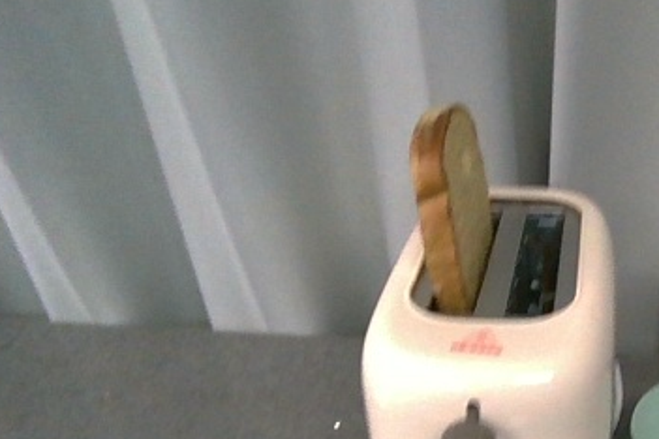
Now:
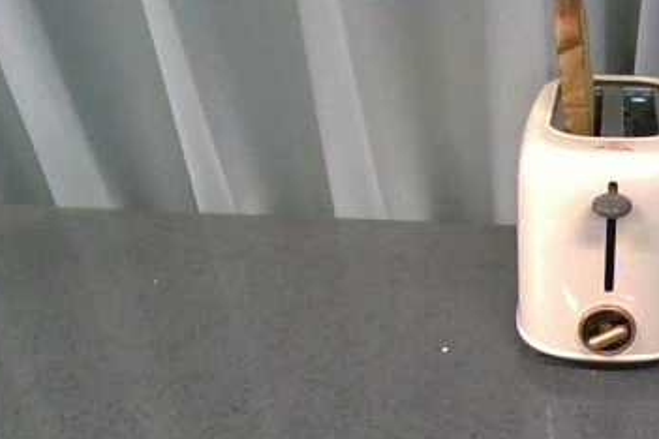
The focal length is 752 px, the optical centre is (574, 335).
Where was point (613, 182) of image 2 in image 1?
[473, 402]
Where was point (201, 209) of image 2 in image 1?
[51, 316]
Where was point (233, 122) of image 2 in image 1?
[75, 225]
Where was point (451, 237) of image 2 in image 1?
[342, 358]
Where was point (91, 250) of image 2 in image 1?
out of view
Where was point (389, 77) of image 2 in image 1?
[254, 178]
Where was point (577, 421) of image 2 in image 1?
out of view
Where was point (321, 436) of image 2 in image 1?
out of view
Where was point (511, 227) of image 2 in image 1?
hidden
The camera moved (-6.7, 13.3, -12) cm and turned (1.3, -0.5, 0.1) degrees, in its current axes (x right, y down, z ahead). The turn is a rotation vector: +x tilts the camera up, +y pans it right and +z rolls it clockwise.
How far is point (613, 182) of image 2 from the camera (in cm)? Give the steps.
Same point in image 1: (473, 402)
Lens distortion: small
Corrected for the turn = (473, 402) rotated by (-1.3, 0.5, -0.1) degrees = (480, 419)
Parallax in y = 419 - 182 = 237 px
Pixels from centre = 419 - 335 = 84 px
Depth = (focal length * move down - pixels from centre * move ahead) / parallax = (752 * 13.3 - 84 * (-12)) / 237 = (10001.6 - (-1008)) / 237 = 11009.6 / 237 = 46.5 cm
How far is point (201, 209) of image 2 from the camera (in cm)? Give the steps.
Same point in image 1: (51, 316)
Lens distortion: too large to triangulate
Depth by eye ≈ 78.8 cm
